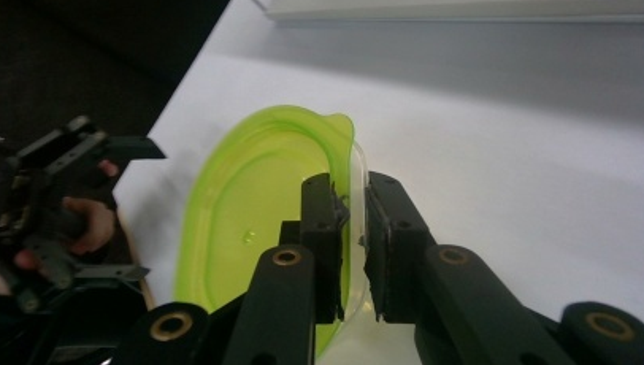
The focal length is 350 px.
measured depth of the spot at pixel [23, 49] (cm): 89.3
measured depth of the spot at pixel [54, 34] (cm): 92.6
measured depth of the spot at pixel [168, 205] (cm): 32.4
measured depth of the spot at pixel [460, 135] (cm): 16.1
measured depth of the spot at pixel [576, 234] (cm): 12.0
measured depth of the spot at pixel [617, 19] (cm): 13.3
